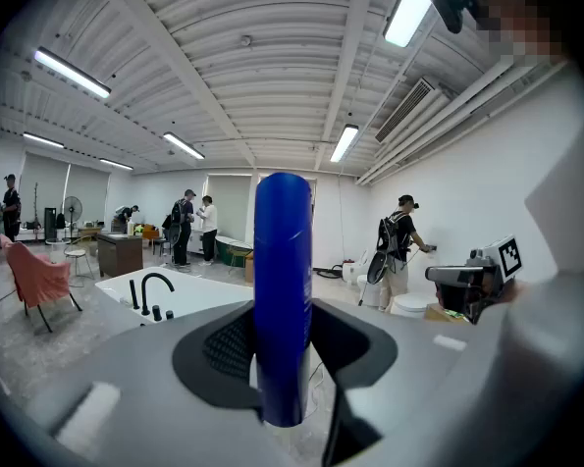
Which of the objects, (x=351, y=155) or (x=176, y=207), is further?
(x=351, y=155)

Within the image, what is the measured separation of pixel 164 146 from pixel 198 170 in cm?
152.1

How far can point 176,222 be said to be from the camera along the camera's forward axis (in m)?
2.712

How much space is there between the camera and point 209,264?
10.875ft

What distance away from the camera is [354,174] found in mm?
3782

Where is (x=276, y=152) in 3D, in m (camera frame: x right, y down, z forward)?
(-0.380, -2.025, 3.396)

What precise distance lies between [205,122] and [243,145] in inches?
39.47

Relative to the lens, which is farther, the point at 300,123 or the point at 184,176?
the point at 184,176

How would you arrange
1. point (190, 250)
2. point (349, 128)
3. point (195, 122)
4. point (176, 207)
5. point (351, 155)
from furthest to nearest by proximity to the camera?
point (190, 250) → point (351, 155) → point (176, 207) → point (195, 122) → point (349, 128)

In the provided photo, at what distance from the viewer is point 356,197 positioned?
13.307ft

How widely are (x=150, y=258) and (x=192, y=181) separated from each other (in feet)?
8.843

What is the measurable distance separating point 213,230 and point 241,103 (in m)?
2.769

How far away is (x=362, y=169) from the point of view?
375.9 cm

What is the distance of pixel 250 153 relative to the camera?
338.5 centimetres

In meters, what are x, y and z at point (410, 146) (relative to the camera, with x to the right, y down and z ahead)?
(1.940, -1.387, 1.832)

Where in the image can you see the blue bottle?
(282, 295)

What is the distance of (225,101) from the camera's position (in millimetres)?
1635

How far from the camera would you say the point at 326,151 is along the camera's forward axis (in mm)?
3154
